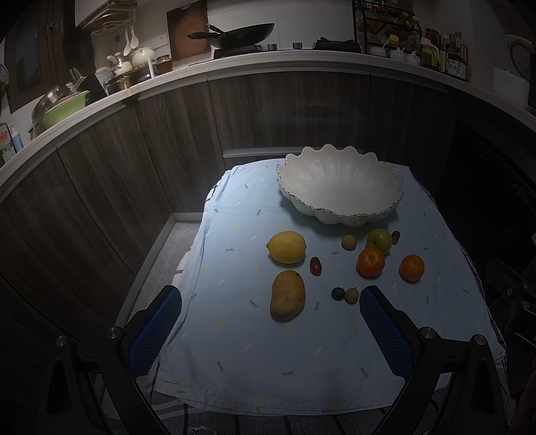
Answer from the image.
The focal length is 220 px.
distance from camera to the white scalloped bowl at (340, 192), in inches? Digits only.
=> 19.3
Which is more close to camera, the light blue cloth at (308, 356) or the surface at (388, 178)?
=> light blue cloth at (308, 356)
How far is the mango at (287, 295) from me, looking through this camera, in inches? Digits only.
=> 11.1
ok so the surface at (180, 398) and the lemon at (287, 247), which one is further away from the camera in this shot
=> lemon at (287, 247)
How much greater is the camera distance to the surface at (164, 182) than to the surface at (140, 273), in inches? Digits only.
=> 5.9
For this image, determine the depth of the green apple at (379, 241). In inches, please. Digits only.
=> 13.0
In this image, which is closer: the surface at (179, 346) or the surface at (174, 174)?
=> surface at (179, 346)
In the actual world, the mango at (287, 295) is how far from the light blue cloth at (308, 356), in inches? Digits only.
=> 3.6
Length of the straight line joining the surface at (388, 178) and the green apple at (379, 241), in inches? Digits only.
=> 8.0
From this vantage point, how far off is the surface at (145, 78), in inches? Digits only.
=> 37.7
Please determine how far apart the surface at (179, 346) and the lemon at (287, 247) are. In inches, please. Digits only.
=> 8.9
